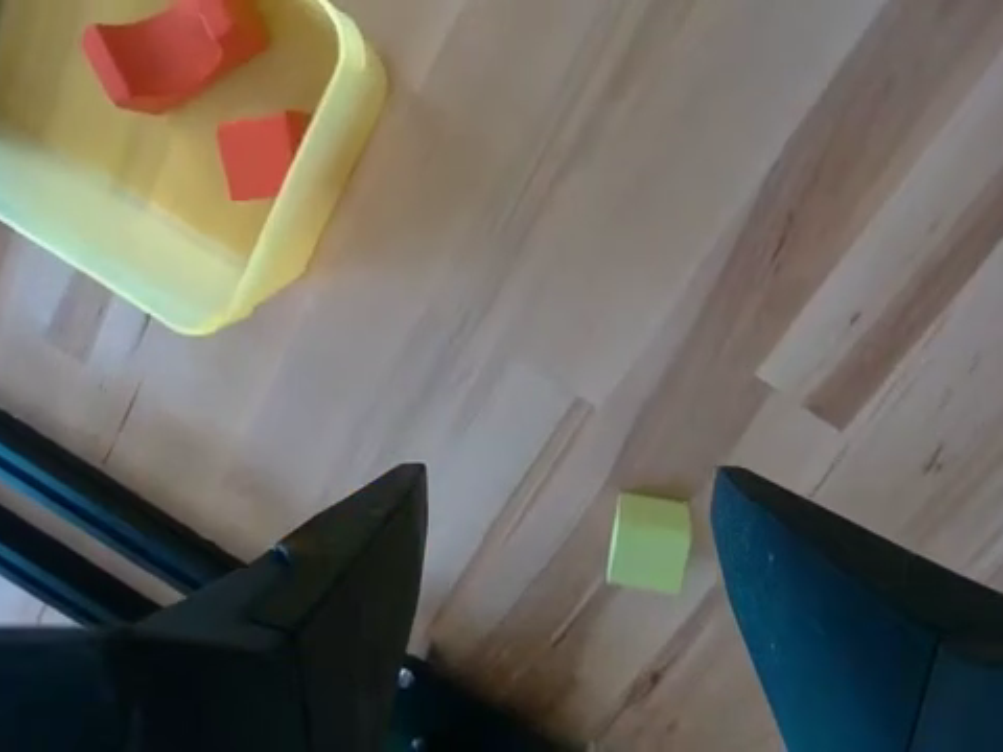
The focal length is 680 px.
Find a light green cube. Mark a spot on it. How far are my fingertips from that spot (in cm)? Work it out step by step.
Where the fingertips would meet: at (583, 500), depth ≈ 11.0 cm
Light green cube: at (646, 542), depth ≈ 28.1 cm
Ahead = object depth - fingertip depth = 28.1 - 11.0 = 17.1 cm
Right of the fingertips ≈ 4.2 cm
Down from the fingertips ≈ 4.7 cm
Straight-line distance = √(ahead² + right² + down²) = √(17.1² + 4.2² + 4.7²) = 18.2 cm
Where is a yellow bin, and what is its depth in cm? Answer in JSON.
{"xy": [297, 199], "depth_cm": 24.2}
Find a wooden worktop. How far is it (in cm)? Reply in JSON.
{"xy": [935, 251], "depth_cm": 25.8}
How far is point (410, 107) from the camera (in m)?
0.28
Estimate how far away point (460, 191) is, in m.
0.28
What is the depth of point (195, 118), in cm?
29.2
